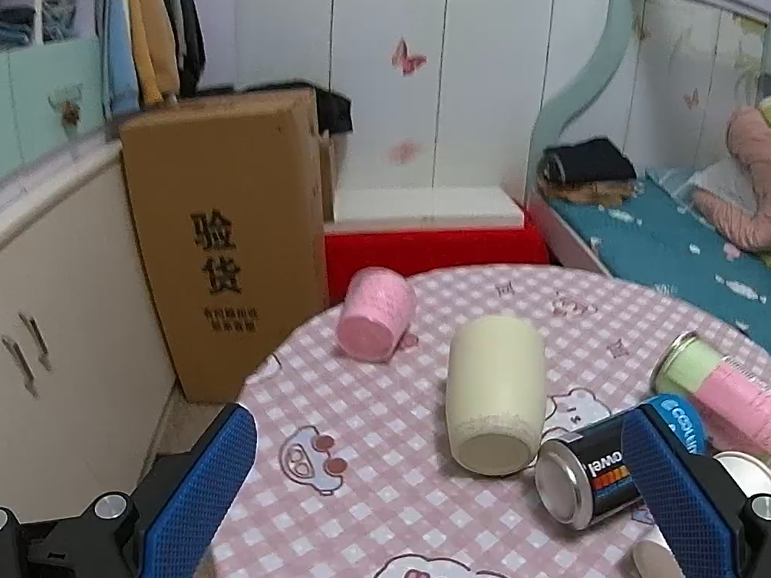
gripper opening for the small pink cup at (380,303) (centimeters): 6.3
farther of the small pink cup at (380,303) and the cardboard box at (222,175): cardboard box
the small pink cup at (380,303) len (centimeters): 8.9
